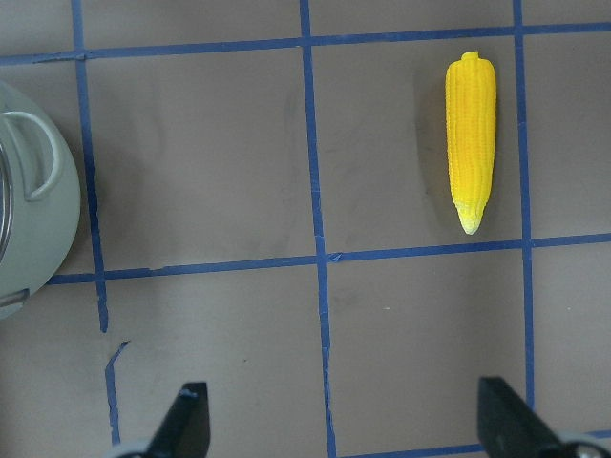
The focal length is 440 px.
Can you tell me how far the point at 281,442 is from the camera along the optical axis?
0.51m

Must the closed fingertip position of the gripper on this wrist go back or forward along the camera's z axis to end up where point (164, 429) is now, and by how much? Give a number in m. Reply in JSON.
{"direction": "back", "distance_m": 0.044}

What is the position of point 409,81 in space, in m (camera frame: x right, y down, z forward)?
(0.112, -0.163, 0.484)

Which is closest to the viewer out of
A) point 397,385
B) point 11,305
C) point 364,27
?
point 11,305

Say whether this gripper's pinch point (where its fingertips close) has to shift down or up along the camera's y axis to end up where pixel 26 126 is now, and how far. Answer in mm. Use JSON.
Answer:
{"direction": "up", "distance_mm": 143}

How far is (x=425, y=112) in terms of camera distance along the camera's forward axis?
0.49m

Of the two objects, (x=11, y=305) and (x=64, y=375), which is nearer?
(x=11, y=305)

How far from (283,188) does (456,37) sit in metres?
0.25

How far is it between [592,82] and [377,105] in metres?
0.24

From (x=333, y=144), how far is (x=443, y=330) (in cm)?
24.6

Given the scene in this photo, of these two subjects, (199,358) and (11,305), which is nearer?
(11,305)

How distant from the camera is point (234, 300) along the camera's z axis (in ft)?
1.62

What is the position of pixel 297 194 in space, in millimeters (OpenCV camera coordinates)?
(-10, -40, 489)

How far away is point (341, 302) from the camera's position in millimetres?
501

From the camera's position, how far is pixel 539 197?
1.645 ft

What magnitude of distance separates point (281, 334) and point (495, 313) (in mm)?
247

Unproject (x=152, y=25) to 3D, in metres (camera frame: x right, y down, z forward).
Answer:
(-0.163, -0.217, 0.468)

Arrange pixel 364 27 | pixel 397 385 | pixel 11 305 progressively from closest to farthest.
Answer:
pixel 11 305 → pixel 364 27 → pixel 397 385

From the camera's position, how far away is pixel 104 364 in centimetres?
49.4

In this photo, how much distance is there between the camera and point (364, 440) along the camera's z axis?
51.5 centimetres

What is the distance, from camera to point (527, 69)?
489 mm

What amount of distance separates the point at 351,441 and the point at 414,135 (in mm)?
358

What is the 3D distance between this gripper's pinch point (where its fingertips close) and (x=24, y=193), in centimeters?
31.6

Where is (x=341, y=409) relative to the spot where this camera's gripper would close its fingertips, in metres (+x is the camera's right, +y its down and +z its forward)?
(0.027, 0.149, 0.350)

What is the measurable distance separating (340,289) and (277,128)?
0.629ft

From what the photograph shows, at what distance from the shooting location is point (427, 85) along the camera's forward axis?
485 mm

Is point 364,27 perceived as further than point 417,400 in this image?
No
